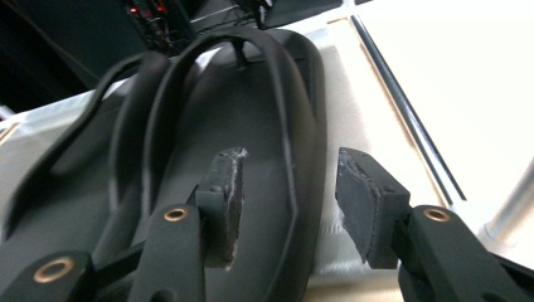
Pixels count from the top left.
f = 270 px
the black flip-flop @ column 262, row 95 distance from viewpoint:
0.199 m
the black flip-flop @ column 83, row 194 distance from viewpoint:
0.174 m
